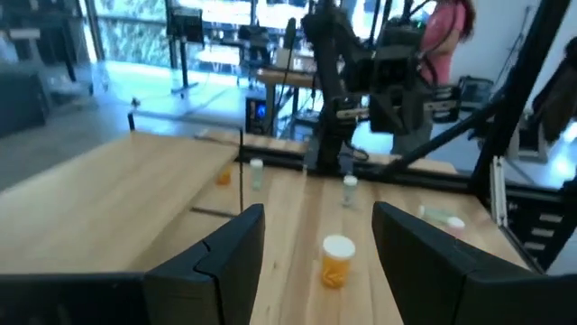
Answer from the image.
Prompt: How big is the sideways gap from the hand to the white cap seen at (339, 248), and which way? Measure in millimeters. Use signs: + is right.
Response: +55

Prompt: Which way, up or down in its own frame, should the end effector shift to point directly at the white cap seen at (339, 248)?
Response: down

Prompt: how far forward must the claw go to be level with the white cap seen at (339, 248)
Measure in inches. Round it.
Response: 10

